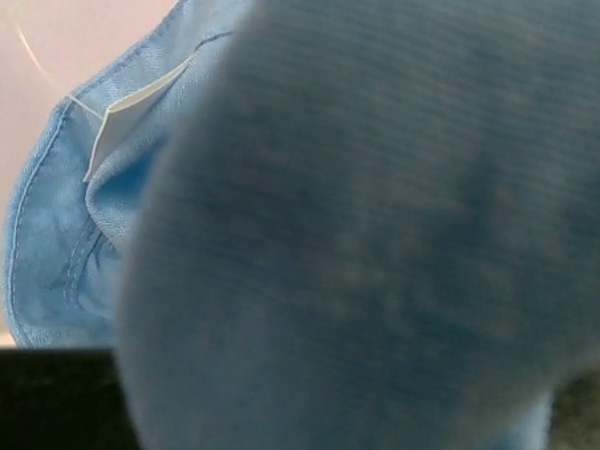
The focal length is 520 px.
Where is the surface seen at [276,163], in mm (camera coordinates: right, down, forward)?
(-3, -7, 57)

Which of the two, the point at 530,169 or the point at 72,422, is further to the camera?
the point at 530,169

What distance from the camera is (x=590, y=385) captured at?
0.04 metres

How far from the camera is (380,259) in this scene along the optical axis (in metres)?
0.06

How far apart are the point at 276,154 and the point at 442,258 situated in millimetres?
22

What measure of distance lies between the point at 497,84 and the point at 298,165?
0.94 inches

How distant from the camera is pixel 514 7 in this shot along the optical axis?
0.06 metres

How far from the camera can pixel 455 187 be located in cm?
5.9

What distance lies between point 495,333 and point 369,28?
0.121 feet

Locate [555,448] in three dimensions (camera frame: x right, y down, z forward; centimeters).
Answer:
(1.5, 1.3, 3.2)

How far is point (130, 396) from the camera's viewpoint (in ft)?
0.15

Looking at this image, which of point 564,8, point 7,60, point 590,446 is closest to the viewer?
point 590,446

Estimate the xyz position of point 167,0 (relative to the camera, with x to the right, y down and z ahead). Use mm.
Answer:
(-145, -246, 544)

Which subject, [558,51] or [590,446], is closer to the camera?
[590,446]

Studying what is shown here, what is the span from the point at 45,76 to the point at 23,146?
94 millimetres

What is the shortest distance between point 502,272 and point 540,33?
27 mm

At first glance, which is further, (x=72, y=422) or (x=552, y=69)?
(x=552, y=69)

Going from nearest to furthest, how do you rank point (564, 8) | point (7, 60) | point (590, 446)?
1. point (590, 446)
2. point (564, 8)
3. point (7, 60)

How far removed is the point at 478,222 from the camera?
0.194 feet

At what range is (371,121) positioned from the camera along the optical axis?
0.06 meters

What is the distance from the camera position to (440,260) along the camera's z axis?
0.06 m

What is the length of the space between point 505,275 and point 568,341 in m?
0.01

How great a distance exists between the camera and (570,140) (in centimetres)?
5.7
